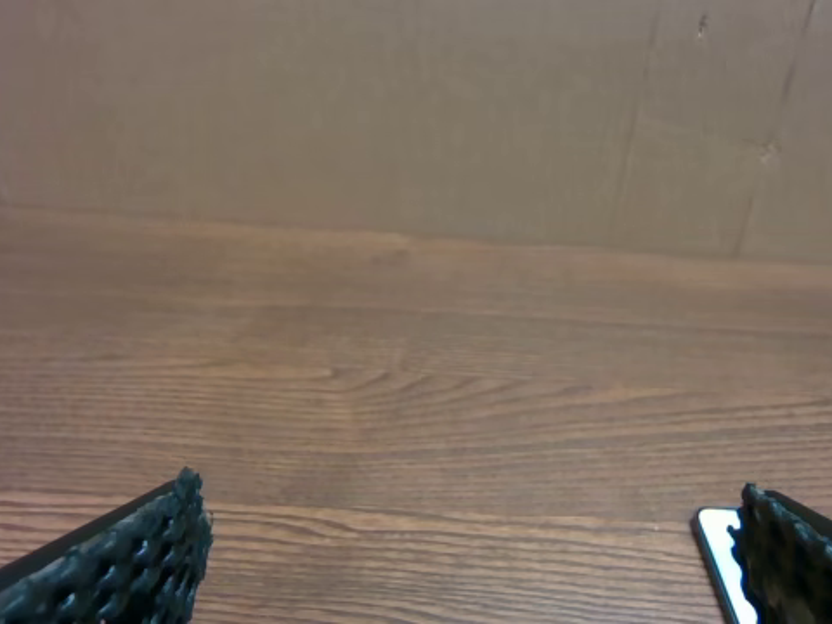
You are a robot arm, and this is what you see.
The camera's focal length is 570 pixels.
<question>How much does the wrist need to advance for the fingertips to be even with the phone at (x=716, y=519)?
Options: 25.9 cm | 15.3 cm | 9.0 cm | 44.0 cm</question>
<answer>15.3 cm</answer>
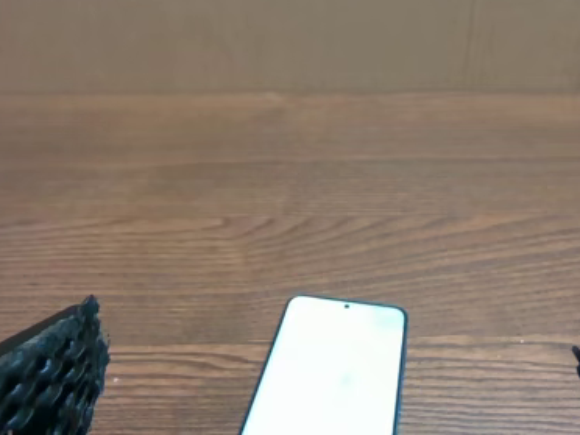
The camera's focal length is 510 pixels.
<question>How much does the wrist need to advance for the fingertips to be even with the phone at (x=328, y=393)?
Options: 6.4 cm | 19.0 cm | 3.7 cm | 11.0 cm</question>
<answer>11.0 cm</answer>
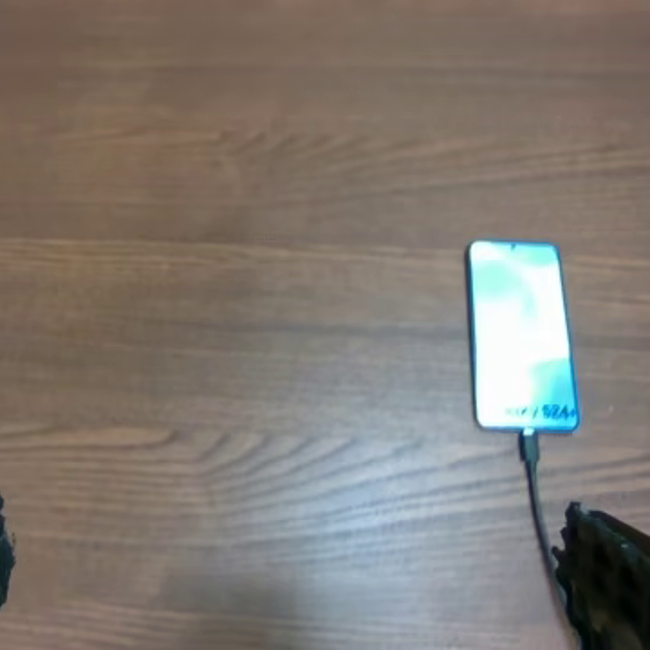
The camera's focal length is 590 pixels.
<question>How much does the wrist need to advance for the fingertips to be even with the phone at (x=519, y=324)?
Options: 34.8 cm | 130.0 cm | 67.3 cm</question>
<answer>34.8 cm</answer>
